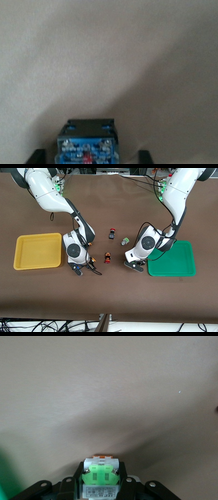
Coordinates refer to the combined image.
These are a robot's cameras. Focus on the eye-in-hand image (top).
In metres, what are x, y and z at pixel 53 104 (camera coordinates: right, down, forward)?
(-0.038, 0.015, 0.145)

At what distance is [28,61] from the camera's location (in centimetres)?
14.0

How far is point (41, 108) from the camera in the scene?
0.15 metres

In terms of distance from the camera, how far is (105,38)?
0.442 feet

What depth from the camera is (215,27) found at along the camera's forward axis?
0.427 feet

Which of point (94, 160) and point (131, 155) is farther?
point (131, 155)

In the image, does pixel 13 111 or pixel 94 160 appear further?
pixel 13 111

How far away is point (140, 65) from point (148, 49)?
1.2cm

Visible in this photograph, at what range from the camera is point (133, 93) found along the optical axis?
141mm

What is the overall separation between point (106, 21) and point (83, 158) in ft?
0.27

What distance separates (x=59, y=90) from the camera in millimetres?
143

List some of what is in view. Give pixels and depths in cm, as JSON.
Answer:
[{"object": "dark blue-bodied yellow button", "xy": [88, 160], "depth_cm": 12.2}]

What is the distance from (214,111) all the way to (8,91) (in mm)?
140

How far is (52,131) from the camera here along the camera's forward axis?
15.0cm

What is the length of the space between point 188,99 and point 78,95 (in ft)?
0.24

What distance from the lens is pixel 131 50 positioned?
13.5 cm

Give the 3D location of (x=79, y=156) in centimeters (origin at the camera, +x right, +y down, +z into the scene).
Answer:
(-1.7, 4.3, 12.2)
